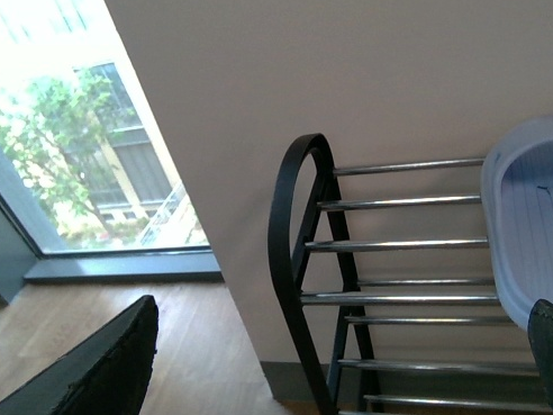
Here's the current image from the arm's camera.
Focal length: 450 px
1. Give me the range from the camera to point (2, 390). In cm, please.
~107.9 centimeters
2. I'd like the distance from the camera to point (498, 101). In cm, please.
~42.6 centimeters
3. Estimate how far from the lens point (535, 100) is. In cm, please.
~41.7 centimeters
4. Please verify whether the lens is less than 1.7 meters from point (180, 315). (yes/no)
yes
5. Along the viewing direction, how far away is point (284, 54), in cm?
~44.6 centimeters
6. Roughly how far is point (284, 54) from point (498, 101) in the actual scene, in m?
~0.216 meters
